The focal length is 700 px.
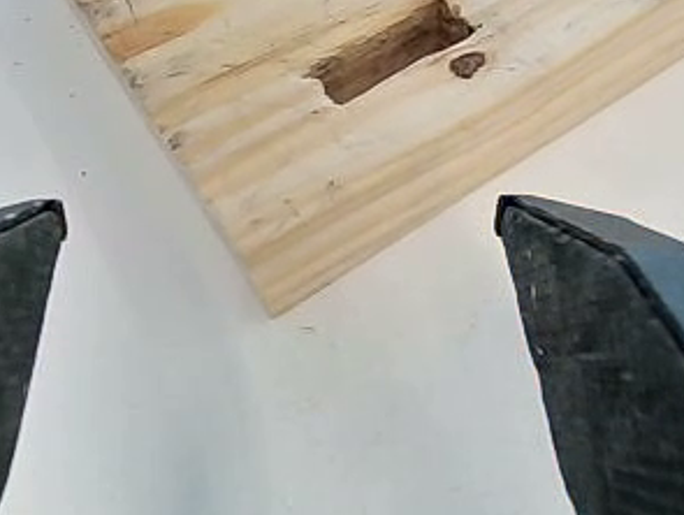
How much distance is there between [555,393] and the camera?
0.092 meters

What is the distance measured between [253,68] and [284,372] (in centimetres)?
6.2

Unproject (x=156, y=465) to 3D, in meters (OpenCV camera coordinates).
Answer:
(-0.035, 0.039, 0.133)

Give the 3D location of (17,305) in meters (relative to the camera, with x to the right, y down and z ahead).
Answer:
(-0.041, 0.006, 0.086)

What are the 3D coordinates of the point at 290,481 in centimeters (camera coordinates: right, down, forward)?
(-1.0, 4.0, 13.1)

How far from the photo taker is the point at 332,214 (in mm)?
130

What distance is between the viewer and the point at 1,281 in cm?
8.1

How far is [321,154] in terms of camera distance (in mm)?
133

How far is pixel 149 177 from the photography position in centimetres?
16.4

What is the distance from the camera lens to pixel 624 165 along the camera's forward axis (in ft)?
0.514

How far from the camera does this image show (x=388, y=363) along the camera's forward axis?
14.0cm

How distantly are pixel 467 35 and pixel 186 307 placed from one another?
3.18 inches

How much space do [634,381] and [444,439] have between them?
65mm

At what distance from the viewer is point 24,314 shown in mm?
87

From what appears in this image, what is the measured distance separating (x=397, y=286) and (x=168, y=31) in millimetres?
75

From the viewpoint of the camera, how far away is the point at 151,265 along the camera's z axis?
0.501ft

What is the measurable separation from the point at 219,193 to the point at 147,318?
0.035 metres

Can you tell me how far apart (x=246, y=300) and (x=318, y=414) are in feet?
0.092
